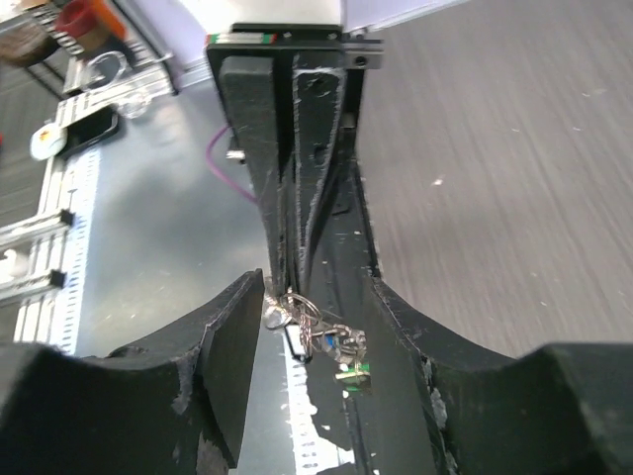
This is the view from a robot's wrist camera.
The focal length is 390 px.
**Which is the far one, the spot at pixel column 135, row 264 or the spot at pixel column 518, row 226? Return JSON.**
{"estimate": "spot at pixel column 135, row 264"}

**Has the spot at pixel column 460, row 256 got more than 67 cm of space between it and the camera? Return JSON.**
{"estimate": false}

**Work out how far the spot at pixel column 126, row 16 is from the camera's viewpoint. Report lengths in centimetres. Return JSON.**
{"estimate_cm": 63.6}

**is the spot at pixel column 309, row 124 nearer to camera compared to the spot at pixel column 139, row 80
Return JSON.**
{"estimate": true}

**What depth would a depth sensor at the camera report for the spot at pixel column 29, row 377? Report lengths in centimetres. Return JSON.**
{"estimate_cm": 3.4}

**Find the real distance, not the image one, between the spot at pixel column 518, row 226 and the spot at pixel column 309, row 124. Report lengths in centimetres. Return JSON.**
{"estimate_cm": 39.2}

